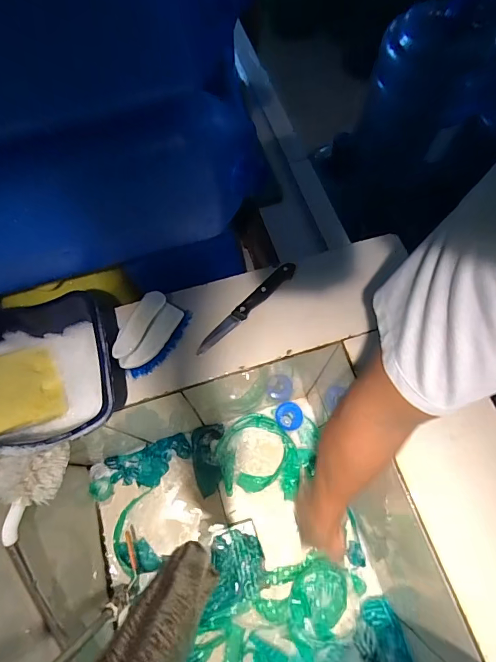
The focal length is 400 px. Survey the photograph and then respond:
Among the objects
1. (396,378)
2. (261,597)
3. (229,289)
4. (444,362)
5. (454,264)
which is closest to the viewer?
(454,264)

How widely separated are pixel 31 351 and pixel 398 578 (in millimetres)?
717

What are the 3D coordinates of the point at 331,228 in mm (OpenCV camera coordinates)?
(162, -200, 756)

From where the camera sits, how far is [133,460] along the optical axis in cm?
80.8

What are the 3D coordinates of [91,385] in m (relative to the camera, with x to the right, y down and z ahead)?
(-0.188, 0.064, 0.477)

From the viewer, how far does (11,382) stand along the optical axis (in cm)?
45.1

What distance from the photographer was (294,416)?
833 mm

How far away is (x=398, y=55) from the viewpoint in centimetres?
86.0

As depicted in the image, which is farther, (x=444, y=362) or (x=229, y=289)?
(x=229, y=289)

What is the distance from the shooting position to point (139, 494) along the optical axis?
31.20 inches

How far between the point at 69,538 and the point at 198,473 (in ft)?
0.847

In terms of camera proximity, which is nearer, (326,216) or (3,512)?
(3,512)

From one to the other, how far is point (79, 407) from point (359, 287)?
0.400 metres

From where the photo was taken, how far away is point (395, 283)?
12.55 inches

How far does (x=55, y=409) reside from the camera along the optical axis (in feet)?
1.517

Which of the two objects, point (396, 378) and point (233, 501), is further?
point (233, 501)

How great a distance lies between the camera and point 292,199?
777 millimetres

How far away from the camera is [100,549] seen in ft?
2.479

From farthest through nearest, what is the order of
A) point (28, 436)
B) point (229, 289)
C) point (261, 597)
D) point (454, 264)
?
1. point (261, 597)
2. point (229, 289)
3. point (28, 436)
4. point (454, 264)

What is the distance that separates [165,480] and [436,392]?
2.111 ft

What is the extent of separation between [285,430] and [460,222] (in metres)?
0.645

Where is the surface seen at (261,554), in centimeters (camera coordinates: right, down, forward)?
(2.5, 41.6, 76.3)

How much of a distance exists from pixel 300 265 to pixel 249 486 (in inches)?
18.46
